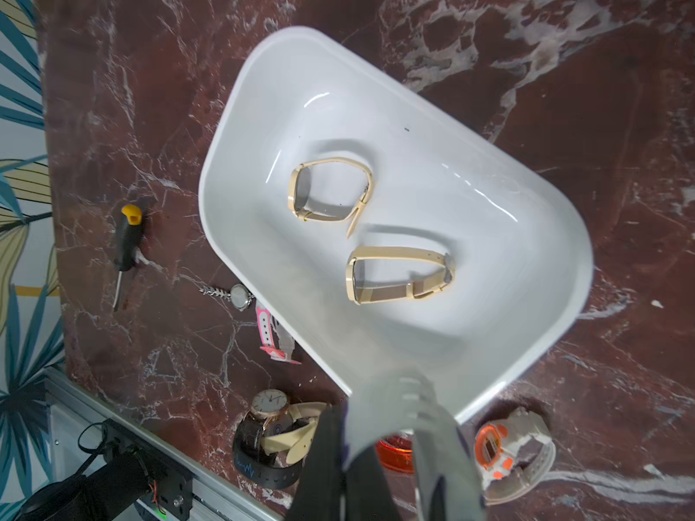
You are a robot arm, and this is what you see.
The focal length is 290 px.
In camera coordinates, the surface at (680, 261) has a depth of 6.9 in.
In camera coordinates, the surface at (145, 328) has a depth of 15.7 in.
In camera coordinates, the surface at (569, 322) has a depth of 5.7 in.
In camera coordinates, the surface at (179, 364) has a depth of 14.9 in.
